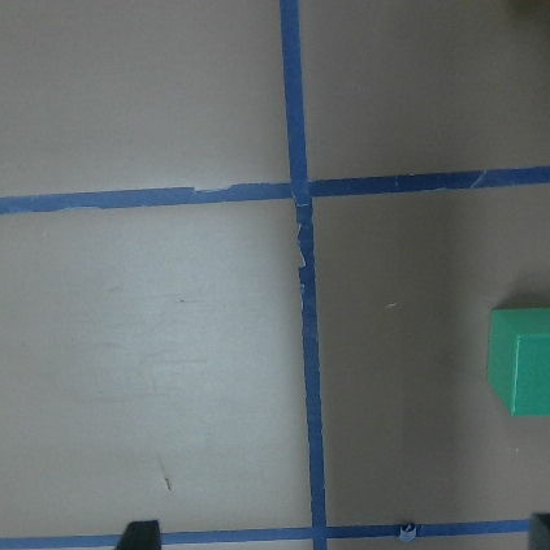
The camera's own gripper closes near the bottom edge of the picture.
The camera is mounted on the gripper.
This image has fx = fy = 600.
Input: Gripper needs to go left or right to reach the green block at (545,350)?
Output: right
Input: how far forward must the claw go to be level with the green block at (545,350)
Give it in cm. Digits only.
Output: 17.3
